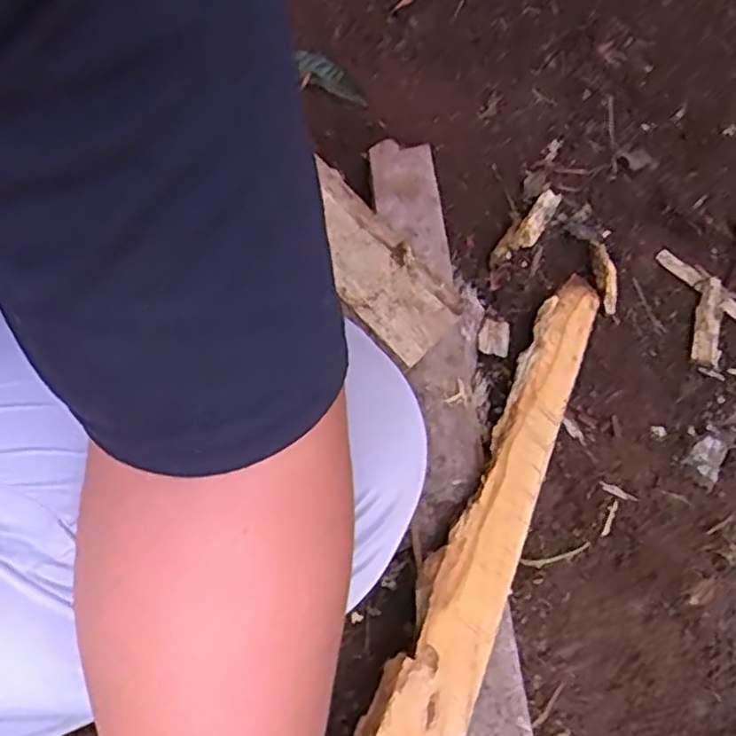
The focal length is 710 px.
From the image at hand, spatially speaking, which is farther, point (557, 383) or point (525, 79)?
point (525, 79)

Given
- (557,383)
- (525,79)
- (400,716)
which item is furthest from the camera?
(525,79)

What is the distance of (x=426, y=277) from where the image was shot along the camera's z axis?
1.947 feet

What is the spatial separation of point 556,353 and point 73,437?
412 millimetres

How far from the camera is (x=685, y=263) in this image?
701mm

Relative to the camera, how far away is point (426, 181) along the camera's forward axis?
658mm

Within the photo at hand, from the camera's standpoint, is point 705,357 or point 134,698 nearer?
point 134,698

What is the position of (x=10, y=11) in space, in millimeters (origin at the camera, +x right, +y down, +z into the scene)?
(-71, -71, 141)

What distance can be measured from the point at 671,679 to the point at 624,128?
0.548 metres

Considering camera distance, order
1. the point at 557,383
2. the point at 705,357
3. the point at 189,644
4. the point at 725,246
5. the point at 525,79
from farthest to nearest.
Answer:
the point at 525,79
the point at 725,246
the point at 705,357
the point at 557,383
the point at 189,644

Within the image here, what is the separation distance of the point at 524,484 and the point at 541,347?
0.422 feet

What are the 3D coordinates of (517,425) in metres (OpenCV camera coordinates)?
(0.115, 0.044, 0.544)

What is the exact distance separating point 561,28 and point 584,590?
0.669 metres

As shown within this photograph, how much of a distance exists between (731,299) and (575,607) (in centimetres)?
35.0

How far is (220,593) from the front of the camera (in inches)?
9.23

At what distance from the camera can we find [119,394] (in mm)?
216

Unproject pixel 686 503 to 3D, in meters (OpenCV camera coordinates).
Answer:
(0.266, 0.113, 0.590)

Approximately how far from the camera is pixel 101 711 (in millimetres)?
252

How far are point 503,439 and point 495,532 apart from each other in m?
0.074

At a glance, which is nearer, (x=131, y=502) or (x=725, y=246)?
(x=131, y=502)

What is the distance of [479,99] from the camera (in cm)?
79.8

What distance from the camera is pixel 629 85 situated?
0.880 metres

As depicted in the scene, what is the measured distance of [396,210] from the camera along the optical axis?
64.4 cm
